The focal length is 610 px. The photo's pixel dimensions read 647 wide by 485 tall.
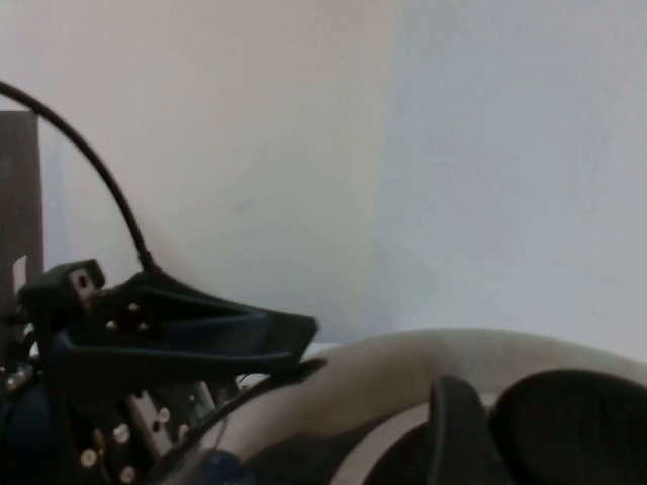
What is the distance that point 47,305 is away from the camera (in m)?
0.18

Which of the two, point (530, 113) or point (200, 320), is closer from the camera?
point (200, 320)

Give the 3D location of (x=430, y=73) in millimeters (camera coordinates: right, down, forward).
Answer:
(135, -228, 769)

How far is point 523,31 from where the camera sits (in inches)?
26.89

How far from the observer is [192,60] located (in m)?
0.72

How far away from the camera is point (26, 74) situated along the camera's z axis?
0.67m

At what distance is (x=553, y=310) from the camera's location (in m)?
0.72

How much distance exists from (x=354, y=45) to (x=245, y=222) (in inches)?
10.45

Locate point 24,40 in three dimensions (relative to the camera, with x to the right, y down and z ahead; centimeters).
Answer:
(-31.7, -23.0, 66.1)

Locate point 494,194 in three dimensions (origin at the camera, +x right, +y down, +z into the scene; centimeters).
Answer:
(21.1, -7.5, 74.9)

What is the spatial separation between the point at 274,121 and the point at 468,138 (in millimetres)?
243

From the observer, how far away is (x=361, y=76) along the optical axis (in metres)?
0.79

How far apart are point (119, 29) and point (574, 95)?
19.72 inches

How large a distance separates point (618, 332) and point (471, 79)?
335 mm

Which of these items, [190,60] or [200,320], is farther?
[190,60]

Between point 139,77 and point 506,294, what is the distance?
0.51 meters

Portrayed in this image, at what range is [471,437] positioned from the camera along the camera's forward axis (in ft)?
0.30

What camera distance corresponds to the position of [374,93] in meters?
0.80

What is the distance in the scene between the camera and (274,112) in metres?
0.77

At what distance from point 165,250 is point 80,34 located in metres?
0.27

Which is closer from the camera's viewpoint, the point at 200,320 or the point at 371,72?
the point at 200,320
